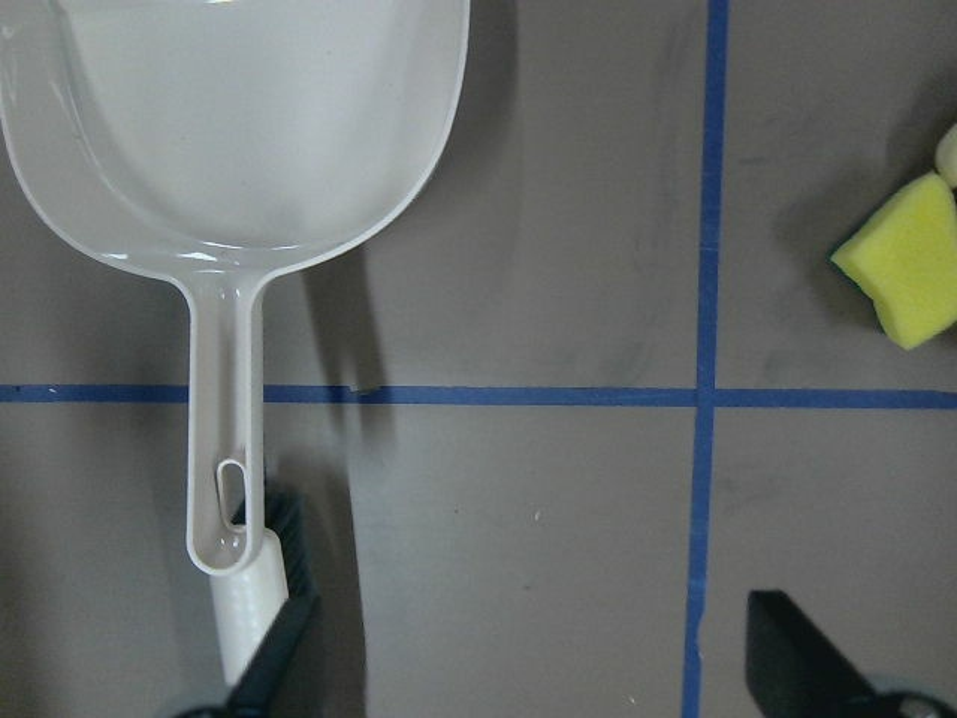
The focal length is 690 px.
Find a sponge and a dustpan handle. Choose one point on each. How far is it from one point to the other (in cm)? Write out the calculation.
Sponge: pixel (902, 255), depth ≈ 31.7 cm
Dustpan handle: pixel (225, 307), depth ≈ 31.1 cm
Offset in the image plane ≈ 30.9 cm
Depth offset = 31.7 − 31.1 = 0.6 cm
Straight-line distance = √(offset in the image plane² + depth offset²) = √(30.9² + 0.6²) = 30.9 cm
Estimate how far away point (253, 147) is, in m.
0.359
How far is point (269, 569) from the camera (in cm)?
33.7
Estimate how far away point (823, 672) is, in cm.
11.3
